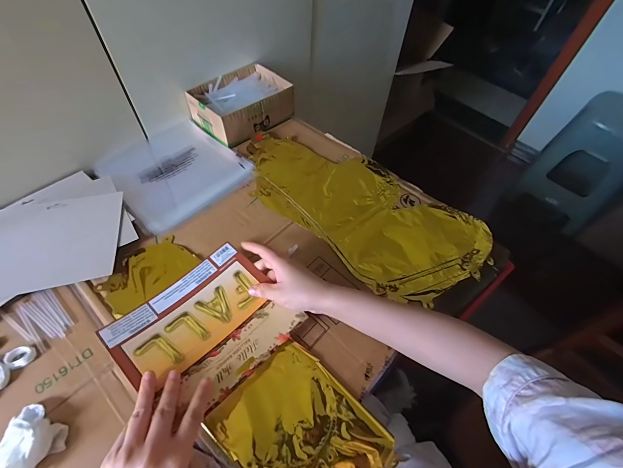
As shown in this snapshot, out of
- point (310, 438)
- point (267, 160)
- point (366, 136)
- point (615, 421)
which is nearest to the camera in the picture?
point (615, 421)

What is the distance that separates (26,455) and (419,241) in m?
0.553

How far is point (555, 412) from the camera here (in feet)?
0.881

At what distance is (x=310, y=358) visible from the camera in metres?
0.401

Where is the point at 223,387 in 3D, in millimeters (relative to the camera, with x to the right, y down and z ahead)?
(-98, 170, 346)

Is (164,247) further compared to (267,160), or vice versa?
(267,160)

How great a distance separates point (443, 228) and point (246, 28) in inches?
23.29

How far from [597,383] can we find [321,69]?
1.485m

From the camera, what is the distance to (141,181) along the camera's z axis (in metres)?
0.559

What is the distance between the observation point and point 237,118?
1.961ft

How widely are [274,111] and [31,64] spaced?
0.411 m

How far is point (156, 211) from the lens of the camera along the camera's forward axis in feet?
1.721

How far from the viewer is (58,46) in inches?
21.16

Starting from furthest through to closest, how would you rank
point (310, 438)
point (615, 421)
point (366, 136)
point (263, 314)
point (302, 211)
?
1. point (366, 136)
2. point (302, 211)
3. point (263, 314)
4. point (310, 438)
5. point (615, 421)

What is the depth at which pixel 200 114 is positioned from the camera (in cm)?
62.6

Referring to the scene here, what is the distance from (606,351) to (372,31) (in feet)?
4.174

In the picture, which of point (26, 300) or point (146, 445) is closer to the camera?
point (146, 445)

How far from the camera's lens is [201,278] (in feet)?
1.410

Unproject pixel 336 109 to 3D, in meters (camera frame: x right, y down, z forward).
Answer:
(0.123, -0.613, 1.534)

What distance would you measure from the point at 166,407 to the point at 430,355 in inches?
11.48

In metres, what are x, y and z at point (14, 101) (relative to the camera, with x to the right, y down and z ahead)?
(-0.489, -0.218, 0.517)

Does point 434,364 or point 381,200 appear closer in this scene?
point 434,364

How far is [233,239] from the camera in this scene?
1.636 ft
